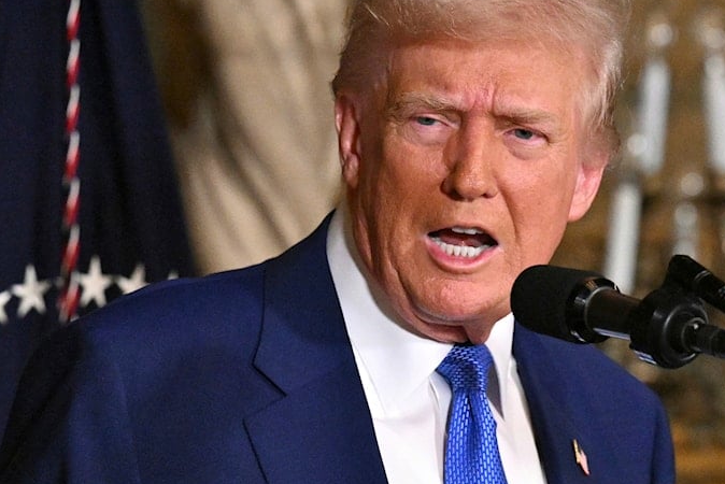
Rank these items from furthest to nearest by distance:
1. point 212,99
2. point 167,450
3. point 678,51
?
point 678,51
point 212,99
point 167,450

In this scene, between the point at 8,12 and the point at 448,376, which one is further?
the point at 8,12

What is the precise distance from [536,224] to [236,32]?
2519 mm

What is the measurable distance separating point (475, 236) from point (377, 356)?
22cm

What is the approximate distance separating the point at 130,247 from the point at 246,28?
3.15 feet

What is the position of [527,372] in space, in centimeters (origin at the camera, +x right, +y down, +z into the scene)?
(23, 18, 457)

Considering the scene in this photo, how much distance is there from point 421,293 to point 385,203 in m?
0.14

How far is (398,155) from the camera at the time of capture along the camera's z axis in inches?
160

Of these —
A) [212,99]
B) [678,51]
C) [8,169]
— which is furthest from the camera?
[678,51]

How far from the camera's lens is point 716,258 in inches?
408

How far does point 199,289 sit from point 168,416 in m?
0.38

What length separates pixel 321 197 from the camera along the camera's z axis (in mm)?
6545

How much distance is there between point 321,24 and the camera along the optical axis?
6574 mm

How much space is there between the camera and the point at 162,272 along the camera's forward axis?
5745 millimetres

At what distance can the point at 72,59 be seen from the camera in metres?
5.54

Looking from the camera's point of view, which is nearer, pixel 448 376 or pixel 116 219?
pixel 448 376

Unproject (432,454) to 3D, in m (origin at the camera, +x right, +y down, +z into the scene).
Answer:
(0.09, 0.27, 4.14)

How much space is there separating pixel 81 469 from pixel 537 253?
780 millimetres

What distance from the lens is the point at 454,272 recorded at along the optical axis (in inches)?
158

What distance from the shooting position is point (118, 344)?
386 cm

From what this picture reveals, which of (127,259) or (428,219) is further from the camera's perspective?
(127,259)

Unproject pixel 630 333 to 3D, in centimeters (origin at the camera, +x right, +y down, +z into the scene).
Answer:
(26, 9, 317)

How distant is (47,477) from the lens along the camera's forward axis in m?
3.63
